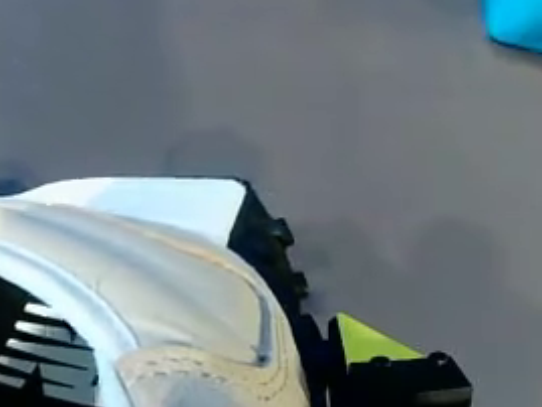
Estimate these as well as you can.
What's the distance to the surface at 319,275 from the camera position? In inches, please. A rough figure will do. around 11 inches
Where along the depth axis is the surface at 444,39, counting from the camera? In inches, please. A rough figure will do. around 11 inches
Determine the distance from the surface at 91,99 to the surface at 444,39. In inches, please. A rough figure will do. around 10 inches
